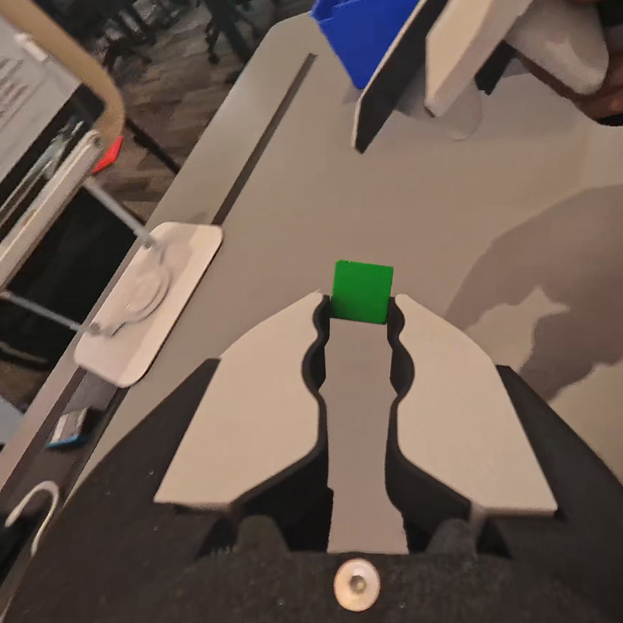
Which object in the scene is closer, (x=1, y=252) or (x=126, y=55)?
(x=1, y=252)

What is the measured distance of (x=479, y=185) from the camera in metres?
0.341

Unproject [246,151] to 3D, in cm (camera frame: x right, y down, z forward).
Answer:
(-9.0, -23.7, 59.0)

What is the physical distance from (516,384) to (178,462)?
7.4cm

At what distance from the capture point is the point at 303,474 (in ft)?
0.224

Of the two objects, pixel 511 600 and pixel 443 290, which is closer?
pixel 511 600

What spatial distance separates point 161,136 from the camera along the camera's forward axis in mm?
2856

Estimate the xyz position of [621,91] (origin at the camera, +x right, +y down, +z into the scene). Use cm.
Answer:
(14.7, -10.4, 16.3)

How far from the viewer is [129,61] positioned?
4107 mm

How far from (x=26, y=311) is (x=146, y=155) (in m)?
2.013

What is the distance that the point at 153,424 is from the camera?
8.0 centimetres

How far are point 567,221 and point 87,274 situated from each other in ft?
4.361

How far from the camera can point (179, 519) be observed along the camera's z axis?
0.062 meters

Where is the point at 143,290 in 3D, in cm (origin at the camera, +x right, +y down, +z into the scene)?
(-21.4, -2.6, 53.1)

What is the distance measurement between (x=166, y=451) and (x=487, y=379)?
0.070 m

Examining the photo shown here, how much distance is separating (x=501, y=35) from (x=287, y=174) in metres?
0.422

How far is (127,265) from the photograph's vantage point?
601 mm

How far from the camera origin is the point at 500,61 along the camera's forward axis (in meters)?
0.179

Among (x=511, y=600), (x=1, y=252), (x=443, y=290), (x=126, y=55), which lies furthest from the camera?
(x=126, y=55)

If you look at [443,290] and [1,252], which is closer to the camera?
[443,290]

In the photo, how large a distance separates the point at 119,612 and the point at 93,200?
4.649 ft

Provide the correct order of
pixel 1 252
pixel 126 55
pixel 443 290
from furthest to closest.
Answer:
pixel 126 55
pixel 1 252
pixel 443 290

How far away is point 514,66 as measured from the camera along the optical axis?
0.389 meters
